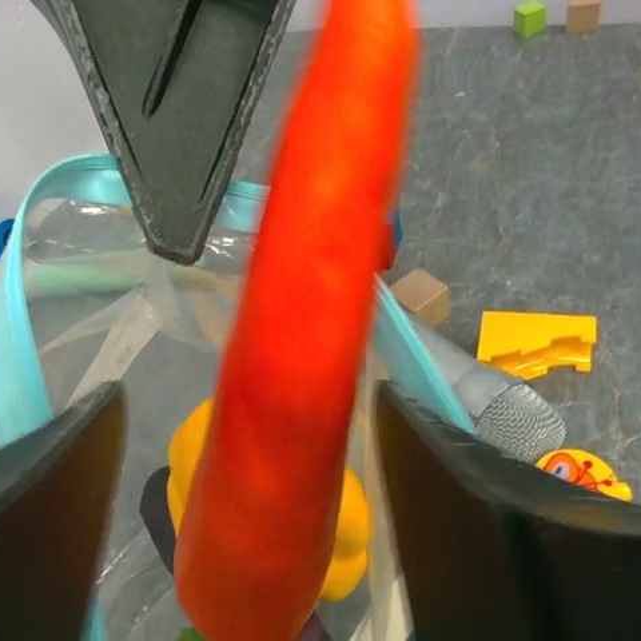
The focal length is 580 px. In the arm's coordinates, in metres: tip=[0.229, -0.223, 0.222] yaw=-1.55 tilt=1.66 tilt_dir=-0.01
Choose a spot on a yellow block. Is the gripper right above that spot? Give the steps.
Yellow block: pixel (533, 343)
Where the gripper would land: (374, 619)
Offset right in the image ≈ 0.117 m
Offset up in the image ≈ 0.139 m
Image right, in the arm's axes = (cos(yaw), sin(yaw)) = (cos(-1.55), sin(-1.55)) = (0.021, -1.000)
Image up, in the arm's axes = (-sin(yaw), cos(yaw)) = (1.000, 0.021)
Move = offset right × image right + offset up × image up = 0.117 × (0.021, -1.000) + 0.139 × (1.000, 0.021) = (0.141, -0.114) m
Target = tip + move = (0.229, -0.223) + (0.141, -0.114) = (0.370, -0.337) m
Distance to move = √(0.141² + (-0.114)²) = 0.181 m
Lined up (within 0.02 m)? 0.181 ≥ 0.02, so no
